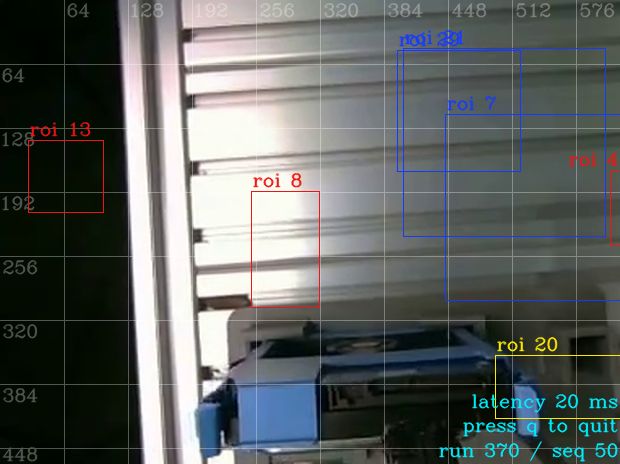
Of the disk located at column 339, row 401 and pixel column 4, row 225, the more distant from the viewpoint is pixel column 4, row 225.
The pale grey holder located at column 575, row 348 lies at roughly 0.342 meters from the camera.
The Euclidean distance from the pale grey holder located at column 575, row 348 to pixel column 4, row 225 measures 1.150 meters.
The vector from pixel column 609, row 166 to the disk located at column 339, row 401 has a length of 0.241 meters.
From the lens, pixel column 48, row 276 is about 1.236 meters away.
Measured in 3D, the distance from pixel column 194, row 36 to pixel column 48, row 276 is 0.963 meters.
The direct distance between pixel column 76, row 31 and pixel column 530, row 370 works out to 1.152 meters.
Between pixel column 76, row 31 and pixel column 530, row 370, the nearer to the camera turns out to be pixel column 530, row 370.
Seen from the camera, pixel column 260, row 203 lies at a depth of 0.380 meters.
